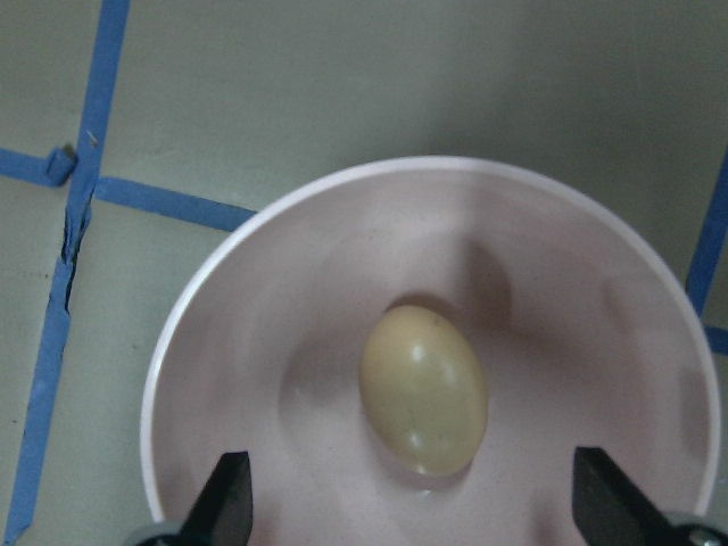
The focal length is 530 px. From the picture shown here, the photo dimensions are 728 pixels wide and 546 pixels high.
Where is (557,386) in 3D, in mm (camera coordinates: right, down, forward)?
(66, 40, 184)

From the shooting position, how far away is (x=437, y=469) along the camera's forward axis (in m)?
0.171

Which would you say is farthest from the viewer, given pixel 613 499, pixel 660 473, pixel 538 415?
pixel 538 415

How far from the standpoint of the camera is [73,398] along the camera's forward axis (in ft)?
0.690

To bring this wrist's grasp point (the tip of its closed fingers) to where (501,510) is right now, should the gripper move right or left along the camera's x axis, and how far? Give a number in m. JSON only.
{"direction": "right", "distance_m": 0.035}

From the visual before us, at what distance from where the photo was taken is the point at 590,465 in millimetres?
134

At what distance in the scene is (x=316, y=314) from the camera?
0.634ft

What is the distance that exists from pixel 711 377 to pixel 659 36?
0.130m

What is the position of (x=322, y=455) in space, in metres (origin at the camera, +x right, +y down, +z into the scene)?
(-0.018, 0.070, 0.201)

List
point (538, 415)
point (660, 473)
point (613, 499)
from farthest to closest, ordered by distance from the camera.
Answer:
1. point (538, 415)
2. point (660, 473)
3. point (613, 499)

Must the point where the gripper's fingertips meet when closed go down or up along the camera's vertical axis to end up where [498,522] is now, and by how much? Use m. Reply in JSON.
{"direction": "down", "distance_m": 0.030}

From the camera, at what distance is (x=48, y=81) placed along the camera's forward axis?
0.638 ft

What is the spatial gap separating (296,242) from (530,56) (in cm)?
11.3

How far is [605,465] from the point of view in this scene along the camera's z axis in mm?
132

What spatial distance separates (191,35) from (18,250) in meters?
0.106

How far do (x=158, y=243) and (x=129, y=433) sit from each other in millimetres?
79

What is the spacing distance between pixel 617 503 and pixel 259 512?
0.366 ft

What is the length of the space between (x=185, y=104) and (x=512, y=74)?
121mm

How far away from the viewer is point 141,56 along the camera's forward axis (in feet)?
0.635

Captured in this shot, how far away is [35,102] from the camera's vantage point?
7.69 inches

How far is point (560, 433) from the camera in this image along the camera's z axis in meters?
0.183

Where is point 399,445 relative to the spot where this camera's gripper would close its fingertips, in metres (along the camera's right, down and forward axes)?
(-0.002, -0.002, 0.011)

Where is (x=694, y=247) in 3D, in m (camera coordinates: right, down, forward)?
(0.126, -0.009, 0.202)

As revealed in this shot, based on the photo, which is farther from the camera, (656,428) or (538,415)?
(538,415)

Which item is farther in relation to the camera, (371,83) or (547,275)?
(371,83)

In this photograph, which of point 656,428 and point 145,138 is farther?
point 145,138

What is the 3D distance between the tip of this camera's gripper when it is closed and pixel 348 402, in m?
0.047
